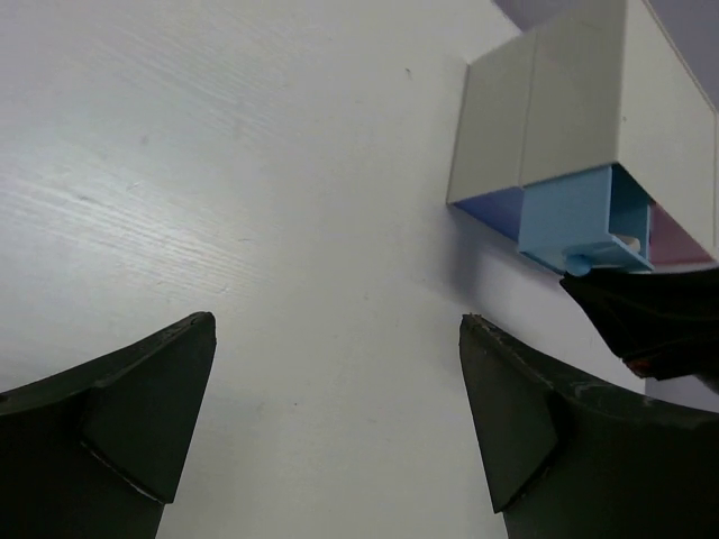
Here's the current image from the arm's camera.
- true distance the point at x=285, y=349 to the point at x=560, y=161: 26 centimetres
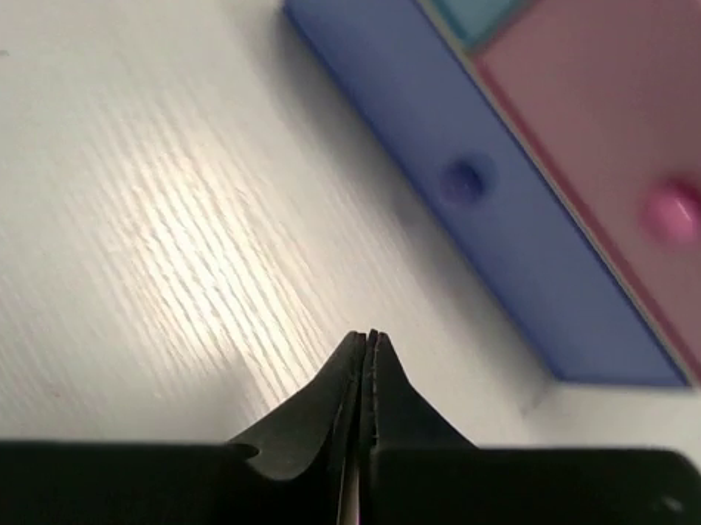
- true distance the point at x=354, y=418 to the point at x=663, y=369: 15 centimetres
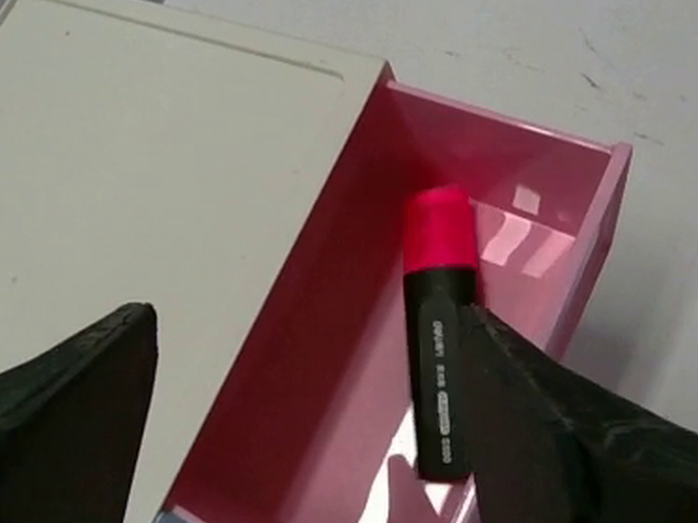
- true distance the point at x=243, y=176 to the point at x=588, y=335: 19 centimetres
